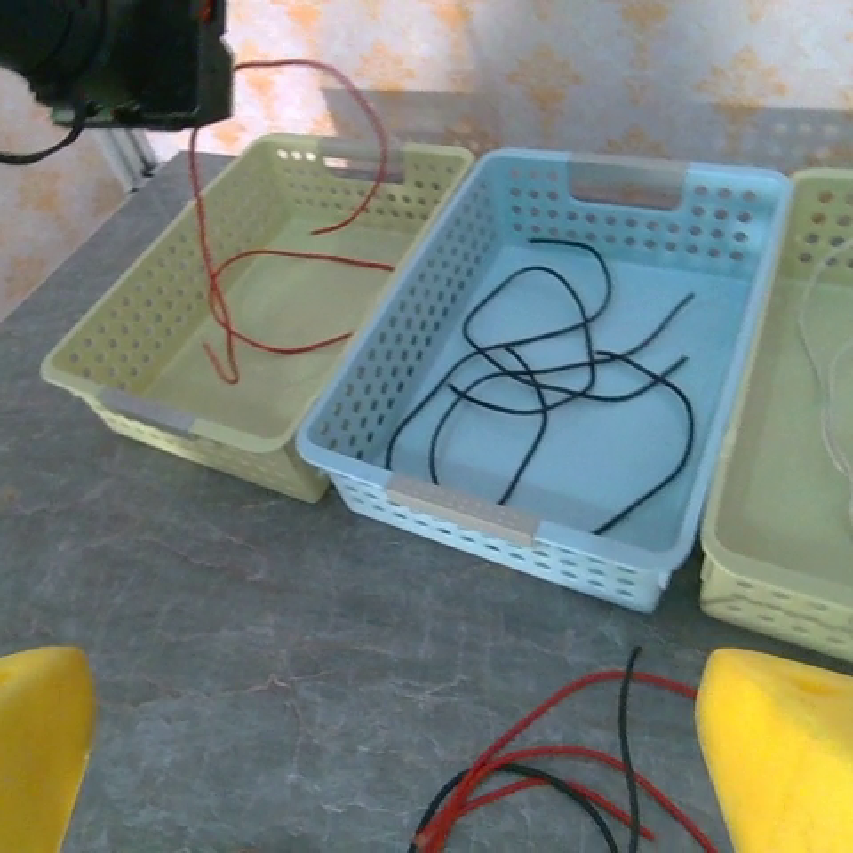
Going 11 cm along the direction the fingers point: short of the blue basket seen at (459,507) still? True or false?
true
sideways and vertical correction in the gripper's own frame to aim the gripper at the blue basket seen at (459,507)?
The gripper should go 3.1 cm right and 11.2 cm down.
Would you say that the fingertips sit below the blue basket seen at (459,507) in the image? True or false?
True.
